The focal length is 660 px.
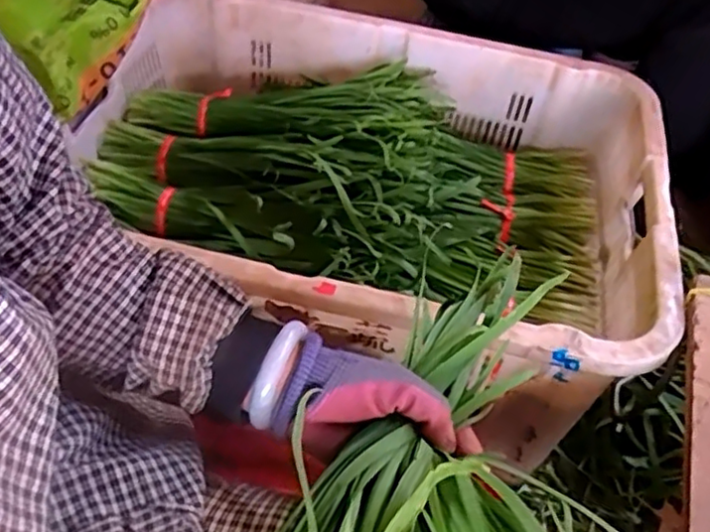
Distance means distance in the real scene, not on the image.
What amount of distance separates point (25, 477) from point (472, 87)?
76.3 centimetres

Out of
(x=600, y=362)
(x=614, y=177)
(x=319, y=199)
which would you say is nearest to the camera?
(x=600, y=362)

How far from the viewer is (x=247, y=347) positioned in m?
0.77

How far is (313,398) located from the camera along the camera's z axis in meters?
0.41

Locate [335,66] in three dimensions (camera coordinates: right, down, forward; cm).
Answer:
(-2.8, -28.0, 91.9)

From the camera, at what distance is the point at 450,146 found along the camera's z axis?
0.86m

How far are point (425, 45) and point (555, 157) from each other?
23.3cm

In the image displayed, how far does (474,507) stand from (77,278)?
266 mm

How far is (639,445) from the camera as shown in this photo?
79.1cm

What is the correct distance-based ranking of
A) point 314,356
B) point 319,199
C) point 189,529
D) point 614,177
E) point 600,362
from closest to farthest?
point 189,529 → point 314,356 → point 600,362 → point 319,199 → point 614,177

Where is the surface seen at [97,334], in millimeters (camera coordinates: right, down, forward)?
(-160, 43, 409)

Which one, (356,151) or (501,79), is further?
(501,79)

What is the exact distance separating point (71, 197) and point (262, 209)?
0.33 m

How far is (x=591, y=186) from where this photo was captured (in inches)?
33.78

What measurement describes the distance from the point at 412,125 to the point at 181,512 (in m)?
0.55

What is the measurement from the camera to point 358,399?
0.41 metres

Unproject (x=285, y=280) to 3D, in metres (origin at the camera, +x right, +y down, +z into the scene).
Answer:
(-0.060, 0.012, 0.568)

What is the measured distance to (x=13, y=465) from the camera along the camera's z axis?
284 millimetres

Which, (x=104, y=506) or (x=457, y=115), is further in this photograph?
(x=457, y=115)

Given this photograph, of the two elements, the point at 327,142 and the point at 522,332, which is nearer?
the point at 522,332

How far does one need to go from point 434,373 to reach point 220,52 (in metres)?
0.70

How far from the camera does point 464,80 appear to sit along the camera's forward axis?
89.8 cm

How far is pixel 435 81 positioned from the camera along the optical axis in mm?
890
